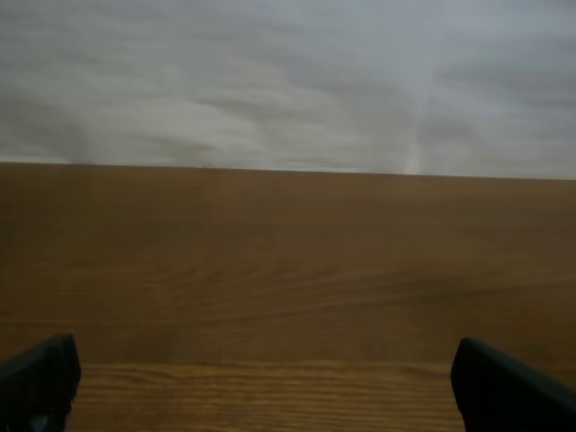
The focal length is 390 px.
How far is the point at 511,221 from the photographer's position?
553 millimetres

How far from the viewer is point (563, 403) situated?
0.067 metres

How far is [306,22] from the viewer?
55.5cm

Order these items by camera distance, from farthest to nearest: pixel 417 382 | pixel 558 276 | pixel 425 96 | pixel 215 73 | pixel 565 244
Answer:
pixel 425 96 → pixel 215 73 → pixel 565 244 → pixel 558 276 → pixel 417 382

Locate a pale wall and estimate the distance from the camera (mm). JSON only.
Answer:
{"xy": [269, 72], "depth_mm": 584}

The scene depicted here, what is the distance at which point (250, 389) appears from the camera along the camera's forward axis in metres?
0.289

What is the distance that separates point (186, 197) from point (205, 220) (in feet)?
0.234

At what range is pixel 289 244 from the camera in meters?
0.463

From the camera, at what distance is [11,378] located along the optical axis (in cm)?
7.2

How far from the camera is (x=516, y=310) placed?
39.3 cm

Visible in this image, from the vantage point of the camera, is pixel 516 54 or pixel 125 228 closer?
pixel 125 228

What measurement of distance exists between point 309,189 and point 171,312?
0.313 m

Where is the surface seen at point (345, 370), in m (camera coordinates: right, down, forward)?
(0.045, 0.123, 0.312)

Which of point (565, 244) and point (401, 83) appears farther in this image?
point (401, 83)

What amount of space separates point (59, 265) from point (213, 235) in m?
0.170

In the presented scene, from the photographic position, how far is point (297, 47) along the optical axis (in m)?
0.570

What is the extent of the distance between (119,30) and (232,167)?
26.1cm

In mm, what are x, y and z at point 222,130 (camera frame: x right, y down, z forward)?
(-106, -138, 622)
